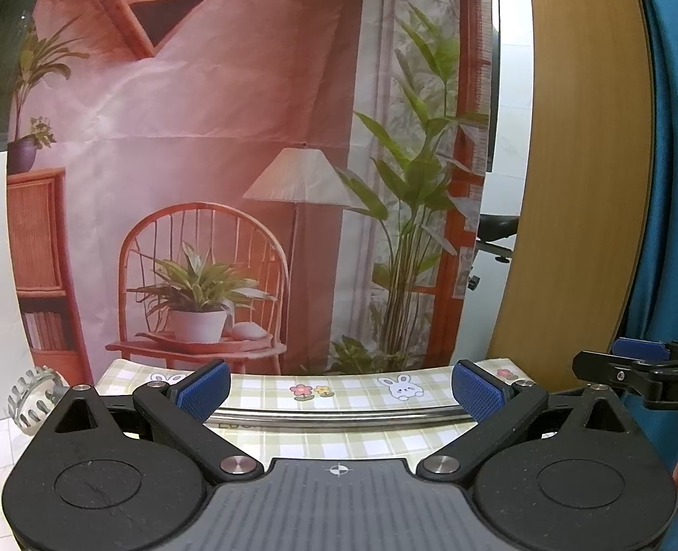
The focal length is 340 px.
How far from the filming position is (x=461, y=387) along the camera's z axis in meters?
0.13

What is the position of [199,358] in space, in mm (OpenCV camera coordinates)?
(-333, 197, 758)

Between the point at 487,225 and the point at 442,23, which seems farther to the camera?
the point at 487,225

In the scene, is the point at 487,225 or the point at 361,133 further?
the point at 487,225

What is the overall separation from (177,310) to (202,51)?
561 millimetres

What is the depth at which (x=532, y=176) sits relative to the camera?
0.67 meters

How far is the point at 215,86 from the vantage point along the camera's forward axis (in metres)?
0.58

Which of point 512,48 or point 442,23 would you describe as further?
point 512,48

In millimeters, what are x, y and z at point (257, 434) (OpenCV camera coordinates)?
(-125, 242, 471)

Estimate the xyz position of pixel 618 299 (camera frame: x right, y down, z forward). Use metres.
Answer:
(0.600, 0.049, 0.553)

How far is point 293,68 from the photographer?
0.61m

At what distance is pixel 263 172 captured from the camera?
0.67 m

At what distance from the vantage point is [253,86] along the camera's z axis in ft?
1.98

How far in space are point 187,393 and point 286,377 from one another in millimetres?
563

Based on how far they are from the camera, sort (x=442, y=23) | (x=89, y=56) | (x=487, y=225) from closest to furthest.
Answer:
(x=89, y=56) → (x=442, y=23) → (x=487, y=225)

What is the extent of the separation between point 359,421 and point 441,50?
0.82 meters

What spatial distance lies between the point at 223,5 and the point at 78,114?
37.9 cm

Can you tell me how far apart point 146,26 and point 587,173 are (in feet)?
3.21

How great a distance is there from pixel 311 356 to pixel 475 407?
2.465 ft

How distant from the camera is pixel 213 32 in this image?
0.54 m

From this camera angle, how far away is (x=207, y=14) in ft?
1.69

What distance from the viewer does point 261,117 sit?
630mm

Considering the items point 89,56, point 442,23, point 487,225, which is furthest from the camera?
point 487,225
